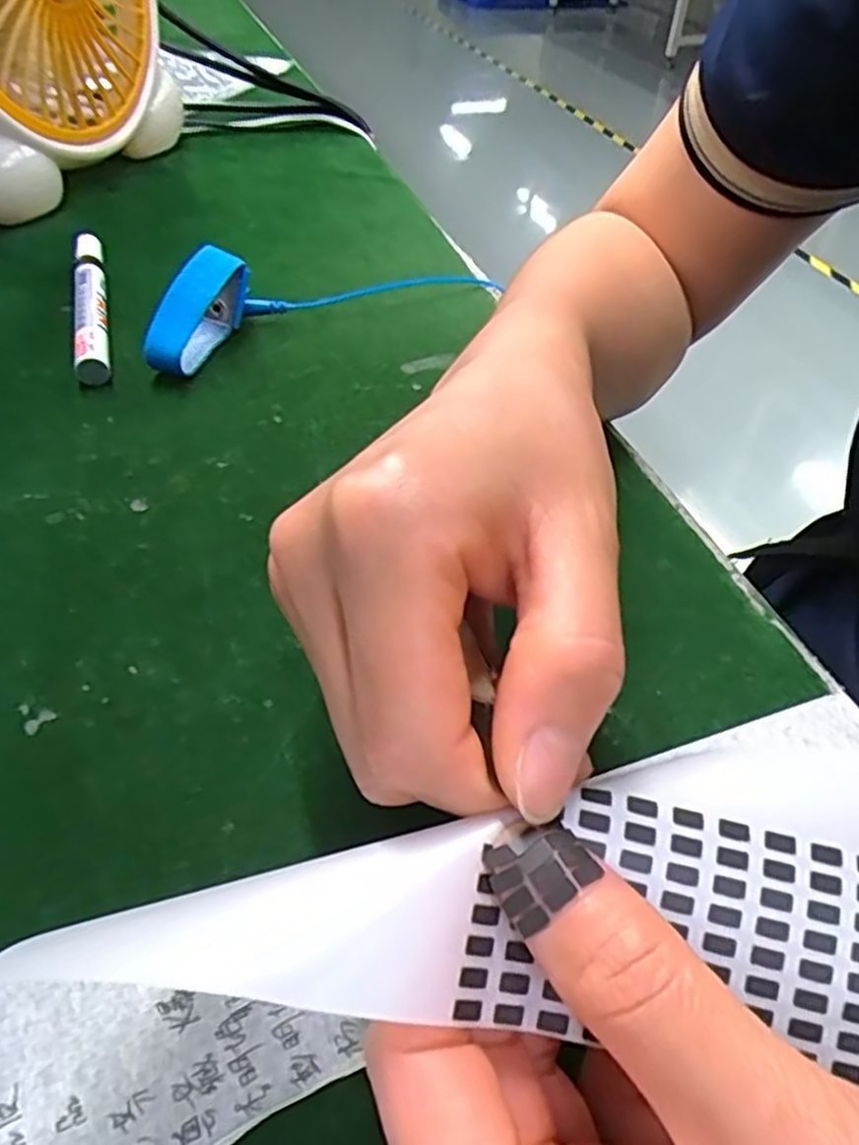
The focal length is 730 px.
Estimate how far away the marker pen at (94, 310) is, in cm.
37.8
